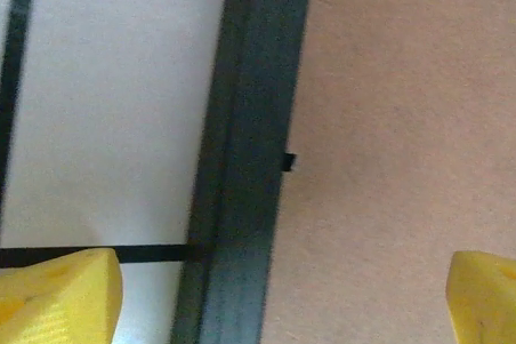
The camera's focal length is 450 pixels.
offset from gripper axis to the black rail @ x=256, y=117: 0.006 metres to the left / 0.024 metres up
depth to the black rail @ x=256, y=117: 0.105 metres
